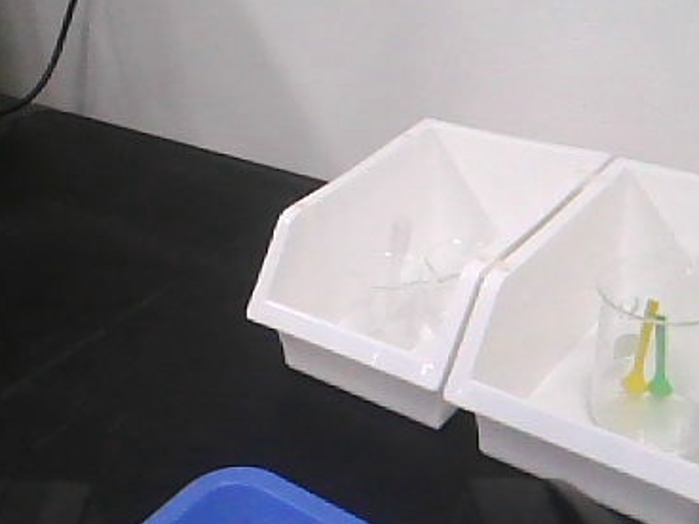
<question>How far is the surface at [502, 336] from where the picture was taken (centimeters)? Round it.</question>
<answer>roughly 57 cm</answer>
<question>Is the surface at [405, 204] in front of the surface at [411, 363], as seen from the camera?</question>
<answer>no</answer>
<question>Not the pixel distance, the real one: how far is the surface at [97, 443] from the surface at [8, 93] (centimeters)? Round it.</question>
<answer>roughly 75 cm</answer>
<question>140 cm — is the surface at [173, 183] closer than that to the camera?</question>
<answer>yes</answer>
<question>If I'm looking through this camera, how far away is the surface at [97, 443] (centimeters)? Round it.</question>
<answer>roughly 62 cm</answer>
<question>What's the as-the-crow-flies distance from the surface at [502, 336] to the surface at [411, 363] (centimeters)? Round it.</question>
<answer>roughly 6 cm</answer>
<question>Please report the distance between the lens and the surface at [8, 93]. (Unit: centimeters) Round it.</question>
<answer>roughly 122 cm</answer>
